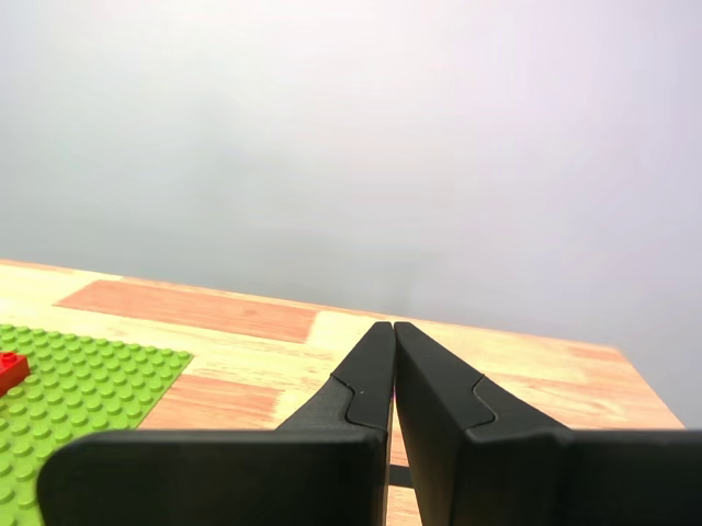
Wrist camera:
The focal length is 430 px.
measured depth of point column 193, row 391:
37 cm
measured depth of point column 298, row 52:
91 cm
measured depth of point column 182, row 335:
45 cm
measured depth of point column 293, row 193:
103 cm
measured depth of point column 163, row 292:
53 cm
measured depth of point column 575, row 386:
44 cm
